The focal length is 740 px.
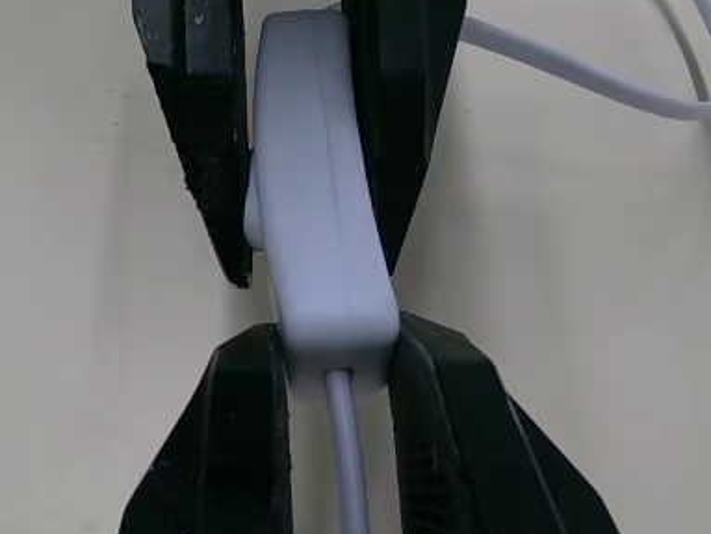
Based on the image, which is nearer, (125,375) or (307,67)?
(307,67)

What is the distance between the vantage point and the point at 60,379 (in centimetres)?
15.8

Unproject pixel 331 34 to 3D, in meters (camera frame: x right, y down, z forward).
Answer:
(-0.004, -0.034, 0.108)

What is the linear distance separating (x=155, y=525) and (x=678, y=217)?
186 mm

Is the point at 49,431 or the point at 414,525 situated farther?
the point at 49,431

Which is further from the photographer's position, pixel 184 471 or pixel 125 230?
pixel 125 230

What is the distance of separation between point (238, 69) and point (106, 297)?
0.09 m

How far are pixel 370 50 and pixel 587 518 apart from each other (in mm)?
68

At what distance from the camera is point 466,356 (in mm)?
81

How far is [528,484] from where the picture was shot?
0.07 meters

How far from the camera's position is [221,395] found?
75 millimetres

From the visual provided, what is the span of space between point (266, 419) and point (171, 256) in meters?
0.11

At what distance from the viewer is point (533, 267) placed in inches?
7.63

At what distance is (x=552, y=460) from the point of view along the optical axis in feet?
0.23

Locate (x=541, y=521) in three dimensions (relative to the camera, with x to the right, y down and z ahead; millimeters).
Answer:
(16, 22, 65)

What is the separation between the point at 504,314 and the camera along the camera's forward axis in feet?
0.61

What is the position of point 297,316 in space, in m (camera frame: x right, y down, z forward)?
(-0.007, 0.006, 0.086)

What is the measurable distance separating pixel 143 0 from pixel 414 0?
37mm

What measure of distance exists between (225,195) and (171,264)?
77 mm

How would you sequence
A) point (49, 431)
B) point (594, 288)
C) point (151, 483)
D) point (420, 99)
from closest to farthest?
point (151, 483)
point (420, 99)
point (49, 431)
point (594, 288)

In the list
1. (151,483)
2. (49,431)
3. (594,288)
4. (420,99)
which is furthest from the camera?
(594,288)

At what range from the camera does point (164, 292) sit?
173mm

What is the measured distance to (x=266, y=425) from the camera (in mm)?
72
